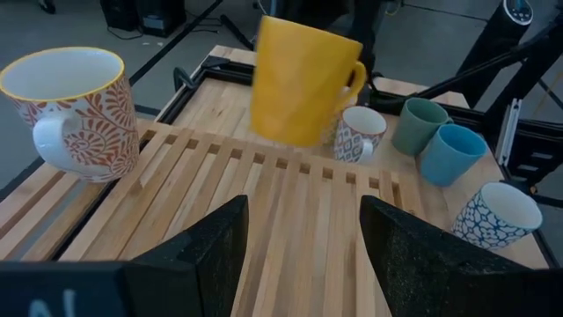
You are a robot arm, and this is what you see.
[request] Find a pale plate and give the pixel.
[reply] I can't tell, because I don't see any pale plate.
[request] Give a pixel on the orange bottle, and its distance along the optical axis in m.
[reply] I can't answer that: there isn't an orange bottle in the photo.
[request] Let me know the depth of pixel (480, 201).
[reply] 0.420 m.
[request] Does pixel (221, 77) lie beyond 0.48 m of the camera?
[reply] Yes.
